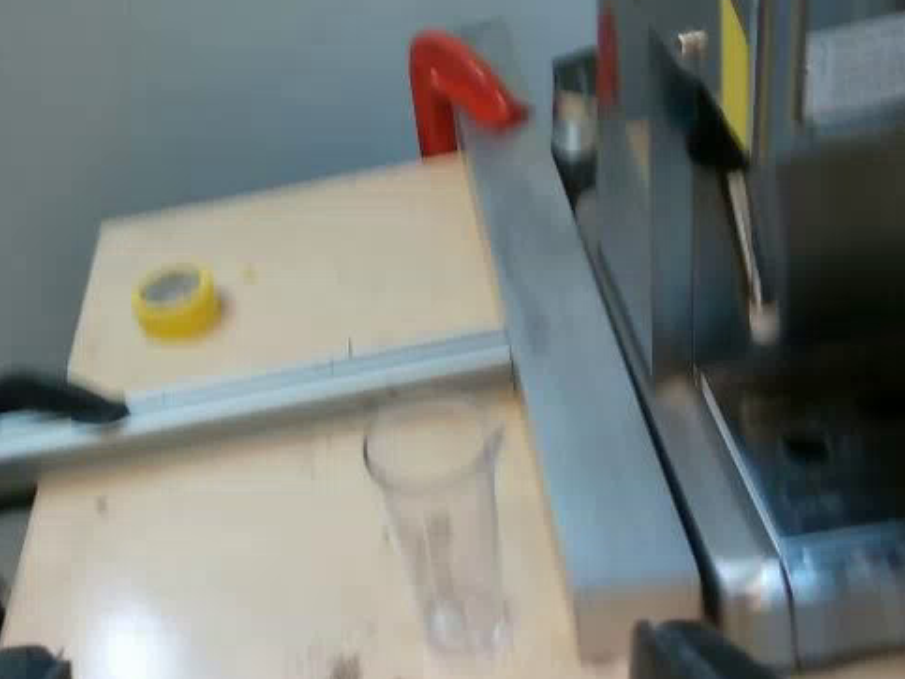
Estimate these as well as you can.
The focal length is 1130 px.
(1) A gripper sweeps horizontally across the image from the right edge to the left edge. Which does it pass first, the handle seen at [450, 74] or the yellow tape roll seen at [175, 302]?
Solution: the handle
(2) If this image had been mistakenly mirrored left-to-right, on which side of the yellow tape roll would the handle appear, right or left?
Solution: left
